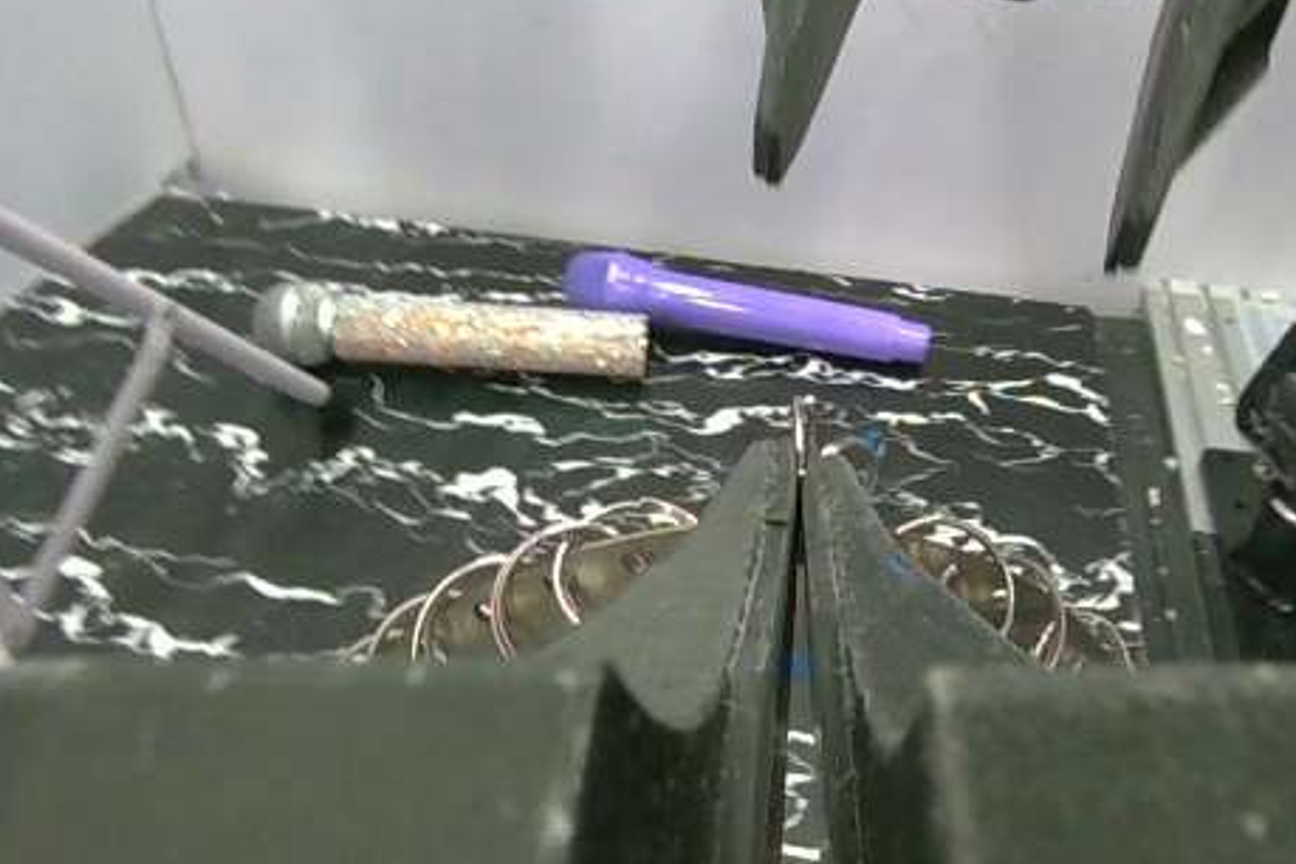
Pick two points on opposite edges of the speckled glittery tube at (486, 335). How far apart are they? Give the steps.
Real size ≈ 18.3 cm
Edge pixels: (331, 325), (644, 346)
Apparent size = √((644 - 331)² + (346 - 325)²) = 314 px
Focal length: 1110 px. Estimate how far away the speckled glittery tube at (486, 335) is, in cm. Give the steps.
Distance from the camera = focal length × real size / apparent size = 1110 × 18.3 / 314 = 64.7 cm
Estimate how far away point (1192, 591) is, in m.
0.575
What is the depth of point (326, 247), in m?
0.779
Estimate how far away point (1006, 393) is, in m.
0.698
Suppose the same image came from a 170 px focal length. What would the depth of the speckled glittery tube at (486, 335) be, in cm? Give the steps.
Distance from the camera = focal length × real size / apparent size = 170 × 18.3 / 314 = 9.9 cm
